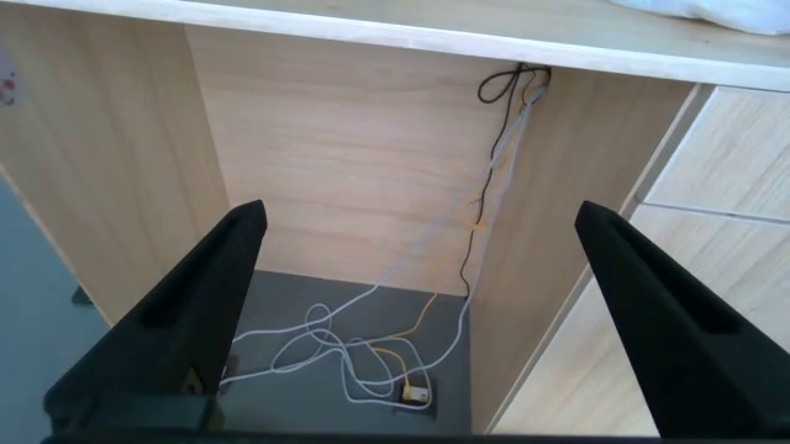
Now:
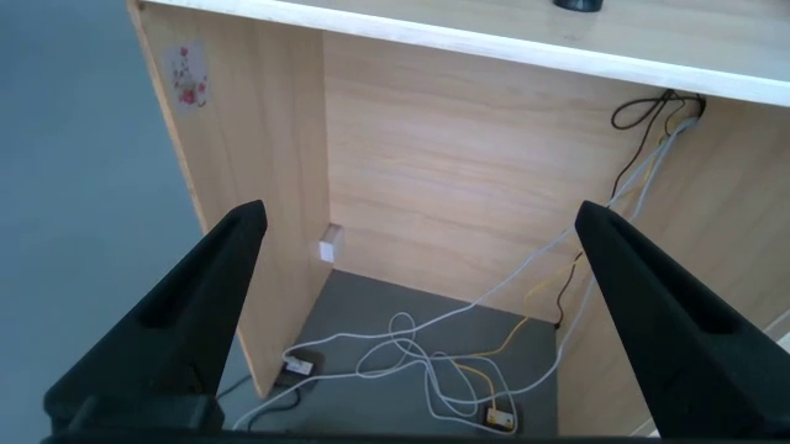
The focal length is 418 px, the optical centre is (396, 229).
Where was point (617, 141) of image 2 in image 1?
[486, 114]
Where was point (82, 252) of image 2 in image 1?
out of view
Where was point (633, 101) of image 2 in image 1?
[493, 75]
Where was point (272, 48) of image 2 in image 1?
[111, 42]
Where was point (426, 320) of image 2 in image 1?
[337, 307]
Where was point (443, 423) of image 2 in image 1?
[362, 406]
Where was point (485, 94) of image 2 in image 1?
[356, 78]
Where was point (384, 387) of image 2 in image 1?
[301, 379]
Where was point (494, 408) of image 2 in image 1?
[408, 385]
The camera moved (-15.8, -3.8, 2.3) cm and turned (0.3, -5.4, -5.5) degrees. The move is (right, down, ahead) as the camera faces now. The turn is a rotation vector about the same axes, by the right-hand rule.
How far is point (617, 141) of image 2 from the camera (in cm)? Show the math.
Match in image 1: (486, 114)
Lens distortion: small
Without the rotation = (486, 114) rotated by (-0.3, 5.4, 5.5) degrees = (539, 125)
Disparity in x = 539 − 617 = -78 px
Pixels from centre = 539 − 396 = 143 px
Depth = (focal length × move right − pixels from centre × move ahead) / disparity = (418 × (-15.8) − 143 × 2.3) / (-78) = (-6604.4 − 328.9) / (-78) = -6933.3 / (-78) = 88.9 cm
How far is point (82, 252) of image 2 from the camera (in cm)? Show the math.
Match in image 1: out of view, so can't triangulate
Estimated depth ≈ 142.6 cm
